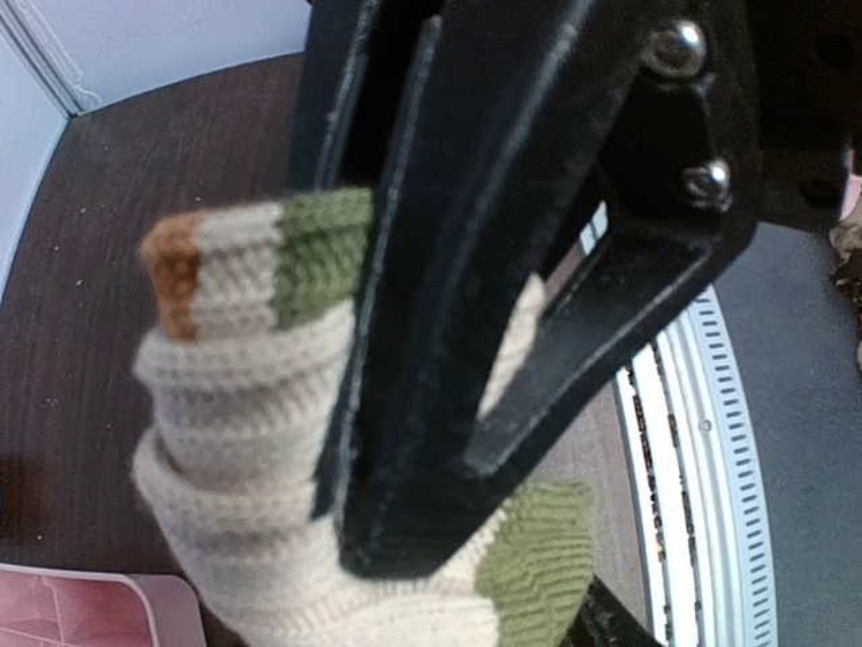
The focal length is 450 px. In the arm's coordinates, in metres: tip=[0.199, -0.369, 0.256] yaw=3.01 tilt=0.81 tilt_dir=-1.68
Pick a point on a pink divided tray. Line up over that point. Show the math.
Pink divided tray: at (103, 600)
Where the gripper would land: (447, 572)
Error right in the picture ≈ -0.309 m
Error up in the picture ≈ -0.099 m
Picture right, in the arm's axes = (cos(yaw), sin(yaw)) = (cos(3.01), sin(3.01)) = (-0.991, 0.131)
Picture up, in the arm's axes = (-sin(yaw), cos(yaw)) = (-0.131, -0.991)
Move = error right × picture right + error up × picture up = -0.309 × (-0.991, 0.131) + (-0.099) × (-0.131, -0.991) = (0.319, 0.058) m
Target = tip + move = (0.199, -0.369) + (0.319, 0.058) = (0.518, -0.311) m
Distance to move = √(0.319² + 0.058²) = 0.324 m
Lined up before moving (within 0.02 m)? 0.324 ≥ 0.02, so no
